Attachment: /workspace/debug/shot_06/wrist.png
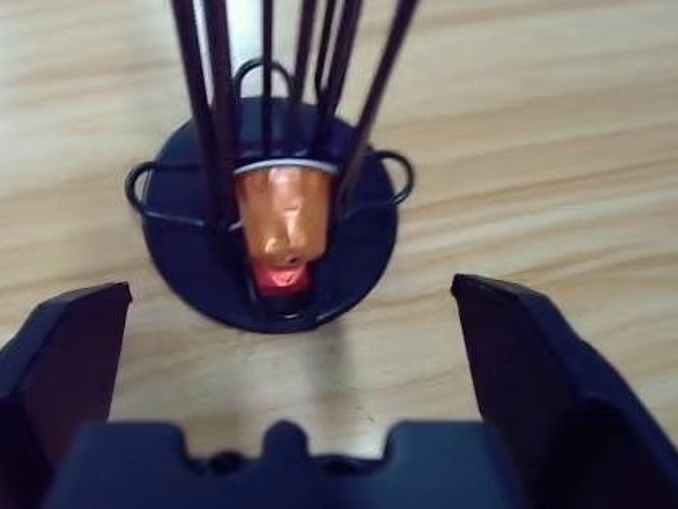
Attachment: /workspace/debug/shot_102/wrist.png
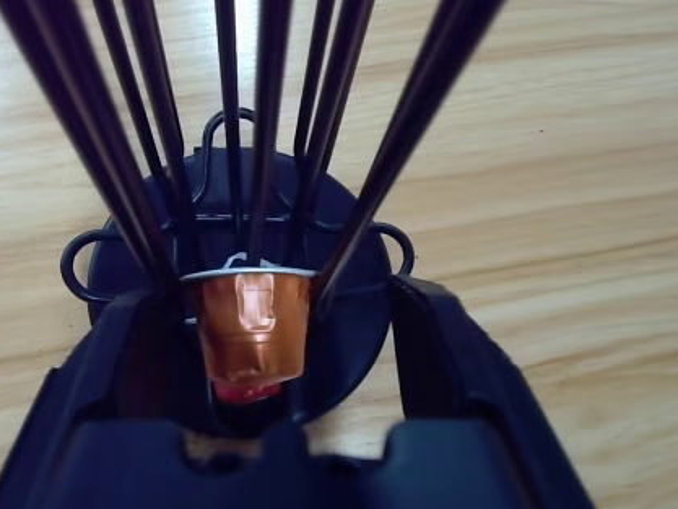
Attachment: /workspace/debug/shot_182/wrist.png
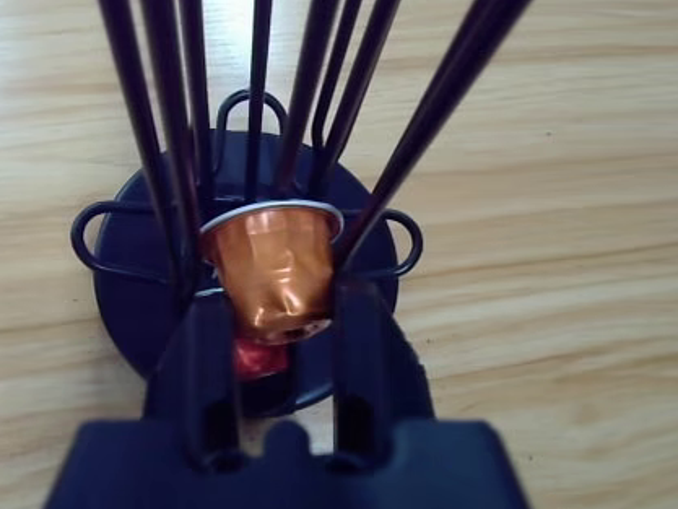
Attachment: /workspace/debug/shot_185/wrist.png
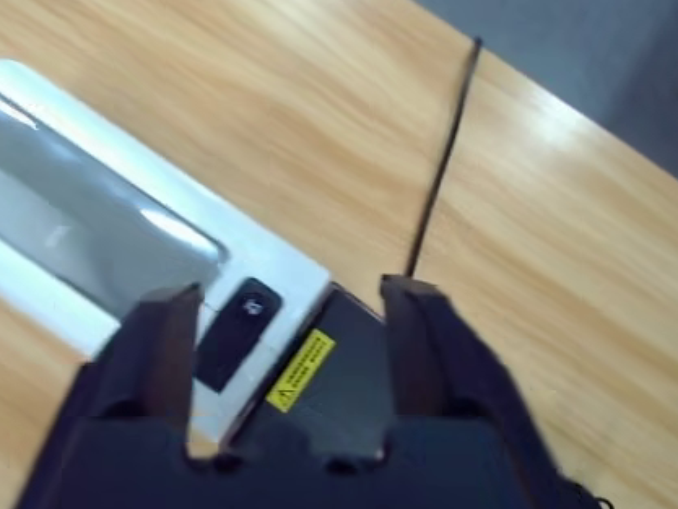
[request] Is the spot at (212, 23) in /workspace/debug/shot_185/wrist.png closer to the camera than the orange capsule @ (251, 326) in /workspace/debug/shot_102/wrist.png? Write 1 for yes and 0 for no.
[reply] 0
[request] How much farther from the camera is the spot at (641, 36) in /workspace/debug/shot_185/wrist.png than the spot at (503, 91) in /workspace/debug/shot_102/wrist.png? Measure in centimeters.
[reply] 126.4 cm
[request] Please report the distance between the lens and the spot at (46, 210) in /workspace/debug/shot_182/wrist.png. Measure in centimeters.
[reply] 17.0 cm
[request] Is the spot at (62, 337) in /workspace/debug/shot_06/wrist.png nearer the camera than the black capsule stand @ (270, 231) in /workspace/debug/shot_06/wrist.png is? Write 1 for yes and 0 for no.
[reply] 1
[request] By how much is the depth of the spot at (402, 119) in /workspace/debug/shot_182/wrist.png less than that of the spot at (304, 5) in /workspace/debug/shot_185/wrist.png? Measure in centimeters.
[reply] 26.3 cm
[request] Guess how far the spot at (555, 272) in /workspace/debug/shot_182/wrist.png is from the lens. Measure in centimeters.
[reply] 20.7 cm
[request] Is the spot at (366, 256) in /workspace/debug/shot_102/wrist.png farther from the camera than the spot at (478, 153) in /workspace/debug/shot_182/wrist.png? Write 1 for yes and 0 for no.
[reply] 0
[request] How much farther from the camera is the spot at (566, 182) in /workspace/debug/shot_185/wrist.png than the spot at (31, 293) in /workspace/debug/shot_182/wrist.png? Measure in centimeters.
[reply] 32.7 cm
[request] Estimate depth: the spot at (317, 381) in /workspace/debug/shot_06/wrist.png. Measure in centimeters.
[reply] 19.3 cm
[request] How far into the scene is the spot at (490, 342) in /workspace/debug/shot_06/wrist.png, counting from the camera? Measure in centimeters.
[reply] 10.9 cm
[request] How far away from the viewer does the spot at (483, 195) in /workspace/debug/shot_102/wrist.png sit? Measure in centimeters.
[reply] 21.0 cm
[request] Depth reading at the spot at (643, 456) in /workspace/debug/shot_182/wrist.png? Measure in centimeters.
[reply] 18.7 cm
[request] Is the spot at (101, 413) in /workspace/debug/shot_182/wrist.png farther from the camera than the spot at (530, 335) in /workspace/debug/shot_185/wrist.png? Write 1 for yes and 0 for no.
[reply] 0
